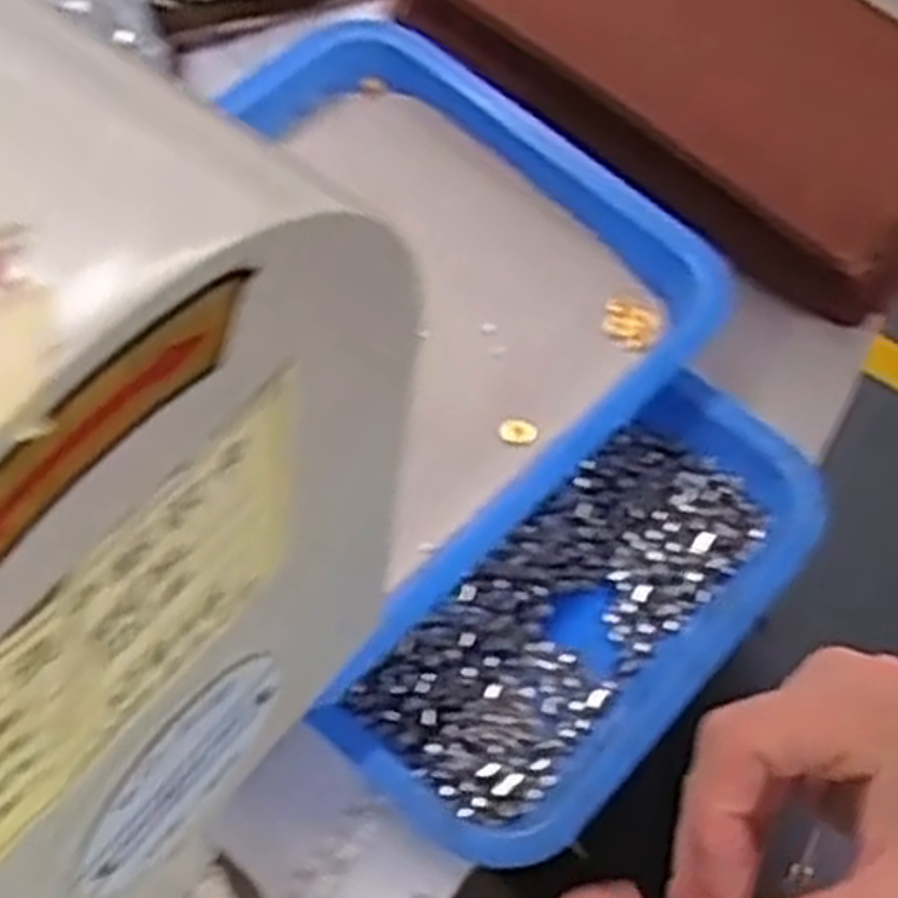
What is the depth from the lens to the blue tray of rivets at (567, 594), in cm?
52.2
